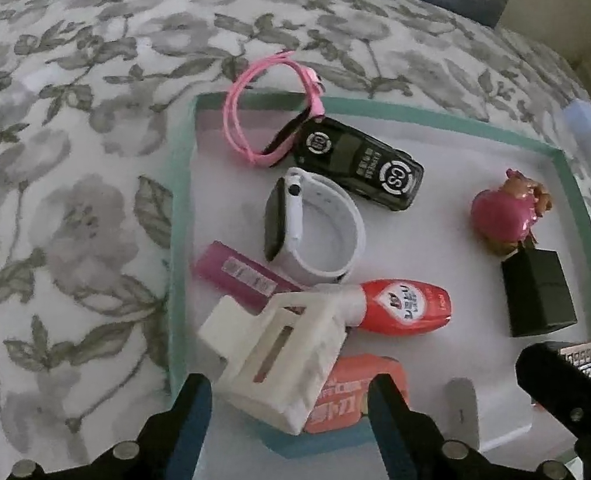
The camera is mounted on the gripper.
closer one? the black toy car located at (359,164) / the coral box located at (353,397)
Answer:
The coral box
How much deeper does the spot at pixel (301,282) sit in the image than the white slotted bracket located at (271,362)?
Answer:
0.050 m
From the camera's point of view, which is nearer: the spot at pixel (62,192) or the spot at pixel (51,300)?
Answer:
The spot at pixel (51,300)
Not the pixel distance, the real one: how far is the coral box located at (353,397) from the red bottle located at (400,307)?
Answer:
0.046 m
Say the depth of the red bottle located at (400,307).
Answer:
0.157 m
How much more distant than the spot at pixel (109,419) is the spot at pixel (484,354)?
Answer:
0.043 m
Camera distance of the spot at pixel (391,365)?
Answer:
0.150 m
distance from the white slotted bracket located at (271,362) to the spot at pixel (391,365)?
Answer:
0.061 m
